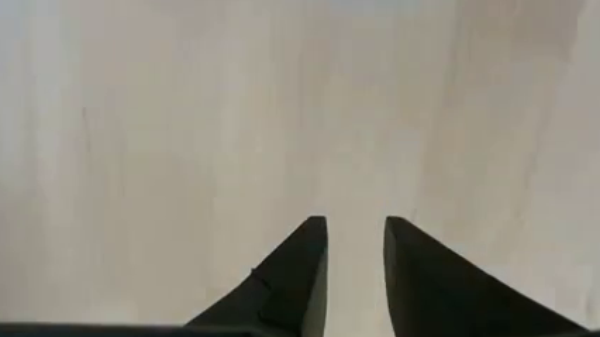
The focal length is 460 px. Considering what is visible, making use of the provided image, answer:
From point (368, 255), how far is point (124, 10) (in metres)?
0.17

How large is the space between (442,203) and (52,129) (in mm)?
199

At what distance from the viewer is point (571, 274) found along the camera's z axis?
0.714 ft

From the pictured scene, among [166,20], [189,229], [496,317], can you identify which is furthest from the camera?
[189,229]

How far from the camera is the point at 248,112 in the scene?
216 millimetres

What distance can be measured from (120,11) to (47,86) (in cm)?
5.6

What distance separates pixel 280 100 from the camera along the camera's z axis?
0.694 feet

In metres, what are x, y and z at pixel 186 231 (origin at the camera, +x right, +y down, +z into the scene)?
(-0.059, 0.033, 0.240)

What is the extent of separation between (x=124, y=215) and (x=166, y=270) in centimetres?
3.7

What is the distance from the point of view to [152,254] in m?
0.25

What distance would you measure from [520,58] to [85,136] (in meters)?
0.21

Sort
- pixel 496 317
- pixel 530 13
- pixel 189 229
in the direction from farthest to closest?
1. pixel 189 229
2. pixel 530 13
3. pixel 496 317

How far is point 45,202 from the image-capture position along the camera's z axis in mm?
249

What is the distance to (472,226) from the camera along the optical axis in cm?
21.7

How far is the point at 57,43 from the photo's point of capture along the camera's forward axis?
0.22 metres

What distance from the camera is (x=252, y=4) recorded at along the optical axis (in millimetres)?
200

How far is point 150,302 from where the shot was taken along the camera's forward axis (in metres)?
0.26

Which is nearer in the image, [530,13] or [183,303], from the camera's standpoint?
[530,13]

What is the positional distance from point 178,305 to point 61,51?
0.14 meters

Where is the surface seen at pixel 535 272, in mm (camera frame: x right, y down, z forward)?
(116, 51, 220)

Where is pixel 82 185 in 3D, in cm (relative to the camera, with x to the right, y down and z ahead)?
(-11.4, 0.9, 24.2)

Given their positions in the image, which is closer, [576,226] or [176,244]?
[576,226]
